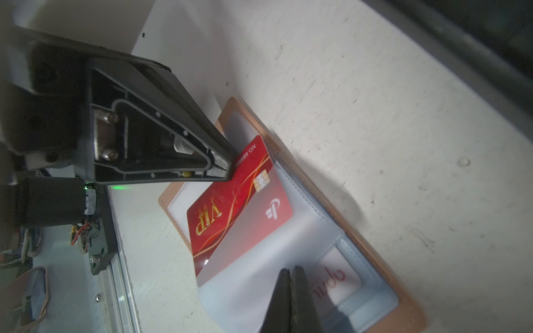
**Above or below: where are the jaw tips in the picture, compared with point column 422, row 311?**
above

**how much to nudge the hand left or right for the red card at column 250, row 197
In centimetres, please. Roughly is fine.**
2 centimetres left

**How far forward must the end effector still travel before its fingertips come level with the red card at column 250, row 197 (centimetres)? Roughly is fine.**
3 centimetres

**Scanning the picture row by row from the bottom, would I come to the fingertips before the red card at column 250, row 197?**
yes

